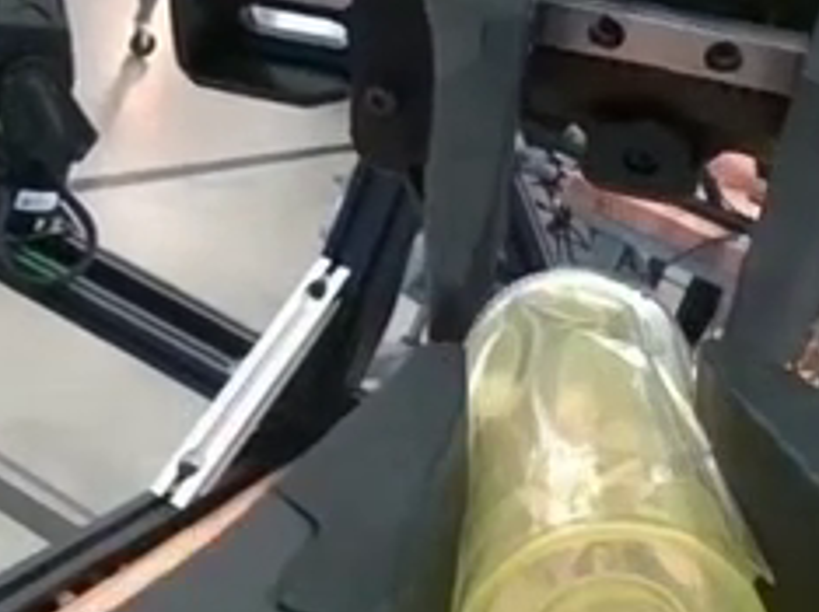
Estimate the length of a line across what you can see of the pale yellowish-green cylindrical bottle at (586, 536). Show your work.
Actual span ≈ 2.1 cm
Endpoints: (463, 536), (747, 536)
Span in the image = 747 - 463 = 284 px
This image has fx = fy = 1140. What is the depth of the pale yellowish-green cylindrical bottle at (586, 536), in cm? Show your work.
Depth = focal length · actual span / span in the image = 1140 · 2.1 / 284 = 8.4 cm
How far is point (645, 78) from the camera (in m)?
0.207
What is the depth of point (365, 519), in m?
0.070
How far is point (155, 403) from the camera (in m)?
2.456
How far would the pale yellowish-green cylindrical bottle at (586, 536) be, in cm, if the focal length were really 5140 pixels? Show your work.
Depth = focal length · actual span / span in the image = 5140 · 2.1 / 284 = 38.0 cm
